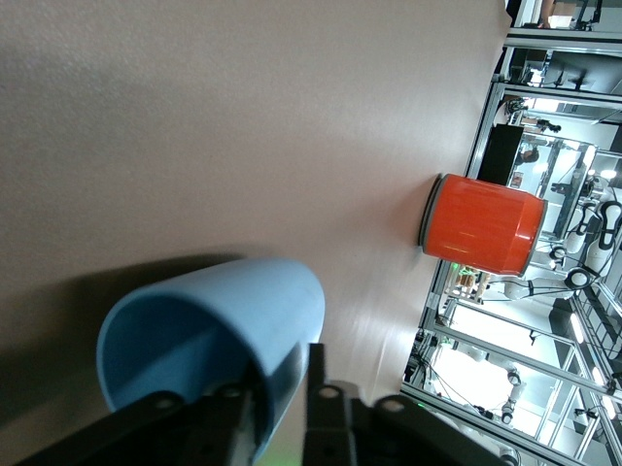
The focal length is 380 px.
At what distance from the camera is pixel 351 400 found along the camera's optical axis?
118 millimetres

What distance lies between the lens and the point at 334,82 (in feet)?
0.892

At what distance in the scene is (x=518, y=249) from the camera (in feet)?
2.235

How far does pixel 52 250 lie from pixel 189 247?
0.065m

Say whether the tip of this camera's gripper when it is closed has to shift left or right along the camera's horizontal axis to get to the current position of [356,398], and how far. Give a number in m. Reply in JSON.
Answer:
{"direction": "right", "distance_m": 0.024}

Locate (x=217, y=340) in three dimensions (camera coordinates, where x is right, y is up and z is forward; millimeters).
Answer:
(-50, -53, 194)

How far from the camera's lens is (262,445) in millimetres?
129

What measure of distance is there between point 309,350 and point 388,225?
39.7cm

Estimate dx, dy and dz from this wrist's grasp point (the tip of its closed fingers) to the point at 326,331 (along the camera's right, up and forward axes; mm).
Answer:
(24, -41, 250)

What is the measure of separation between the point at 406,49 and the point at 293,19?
223 millimetres

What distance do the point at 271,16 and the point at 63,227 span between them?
0.467 ft

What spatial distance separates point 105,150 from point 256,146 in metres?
0.090

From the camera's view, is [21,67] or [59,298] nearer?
[21,67]

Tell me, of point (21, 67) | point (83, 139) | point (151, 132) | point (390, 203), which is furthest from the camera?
point (390, 203)

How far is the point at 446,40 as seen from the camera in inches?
20.82

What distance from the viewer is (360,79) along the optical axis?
0.308 m

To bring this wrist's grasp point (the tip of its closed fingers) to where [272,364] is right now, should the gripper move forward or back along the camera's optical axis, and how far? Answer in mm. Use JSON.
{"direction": "back", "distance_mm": 34}

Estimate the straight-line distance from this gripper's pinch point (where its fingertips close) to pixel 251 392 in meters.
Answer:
0.040

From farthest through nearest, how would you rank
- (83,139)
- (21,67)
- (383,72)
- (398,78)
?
(398,78) → (383,72) → (83,139) → (21,67)

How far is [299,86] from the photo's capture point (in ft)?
0.765

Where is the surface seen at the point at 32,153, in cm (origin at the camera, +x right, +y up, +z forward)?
(-8.6, 2.5, 11.4)

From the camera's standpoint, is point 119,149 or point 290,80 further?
point 290,80

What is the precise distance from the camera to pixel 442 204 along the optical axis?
73.6 centimetres

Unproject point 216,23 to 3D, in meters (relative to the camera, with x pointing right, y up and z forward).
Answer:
(-0.042, 0.092, 0.161)

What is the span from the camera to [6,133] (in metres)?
0.107

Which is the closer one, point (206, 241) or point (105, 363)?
point (105, 363)

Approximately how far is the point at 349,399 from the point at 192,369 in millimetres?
93
